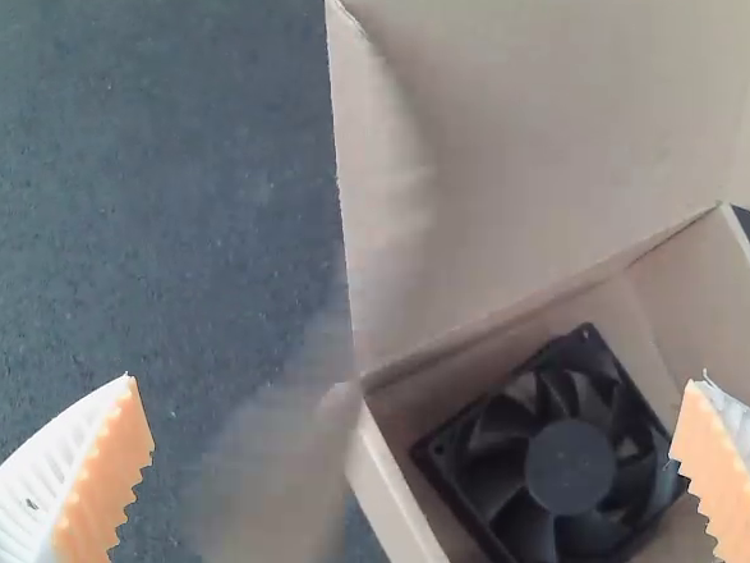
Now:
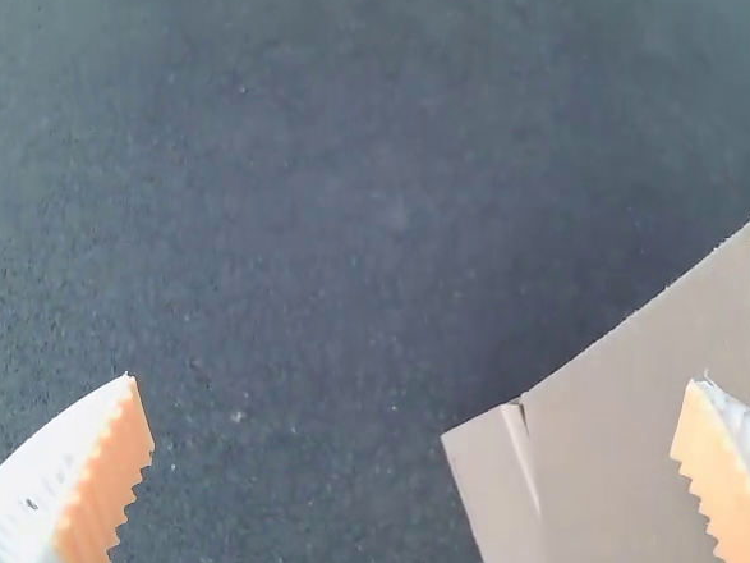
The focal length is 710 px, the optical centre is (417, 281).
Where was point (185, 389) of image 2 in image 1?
[73, 386]
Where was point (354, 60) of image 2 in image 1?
[215, 41]
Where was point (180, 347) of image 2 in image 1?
[65, 345]
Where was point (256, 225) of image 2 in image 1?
[125, 218]
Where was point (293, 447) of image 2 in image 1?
[176, 432]
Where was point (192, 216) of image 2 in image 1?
[67, 217]
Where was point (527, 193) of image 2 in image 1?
hidden
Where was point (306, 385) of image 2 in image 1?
[182, 370]
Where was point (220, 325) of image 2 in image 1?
[99, 320]
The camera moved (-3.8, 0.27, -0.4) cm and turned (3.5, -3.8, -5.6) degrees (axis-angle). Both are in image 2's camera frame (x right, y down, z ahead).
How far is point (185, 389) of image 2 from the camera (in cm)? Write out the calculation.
In image 1: (73, 386)
Lens distortion: too large to triangulate
Depth by eye ≈ 28.0 cm
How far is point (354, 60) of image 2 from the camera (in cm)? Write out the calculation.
In image 1: (215, 41)
Lens distortion: too large to triangulate
Depth by eye ≈ 35.3 cm
